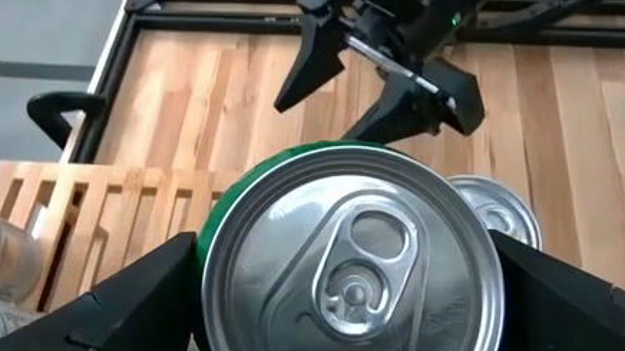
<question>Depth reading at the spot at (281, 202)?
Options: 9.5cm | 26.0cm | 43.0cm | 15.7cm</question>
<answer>9.5cm</answer>
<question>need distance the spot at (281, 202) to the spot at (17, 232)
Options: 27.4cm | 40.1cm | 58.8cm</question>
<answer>27.4cm</answer>
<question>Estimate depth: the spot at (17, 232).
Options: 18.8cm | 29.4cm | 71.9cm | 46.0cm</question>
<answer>29.4cm</answer>
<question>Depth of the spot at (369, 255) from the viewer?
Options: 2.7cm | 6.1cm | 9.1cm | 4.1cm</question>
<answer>9.1cm</answer>
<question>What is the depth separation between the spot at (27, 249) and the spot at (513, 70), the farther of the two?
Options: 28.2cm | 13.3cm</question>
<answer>28.2cm</answer>
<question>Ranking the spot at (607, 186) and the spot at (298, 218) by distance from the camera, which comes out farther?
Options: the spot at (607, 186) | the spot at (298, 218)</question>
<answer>the spot at (607, 186)</answer>
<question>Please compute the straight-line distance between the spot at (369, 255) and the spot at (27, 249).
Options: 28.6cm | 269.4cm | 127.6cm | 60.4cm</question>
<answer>28.6cm</answer>
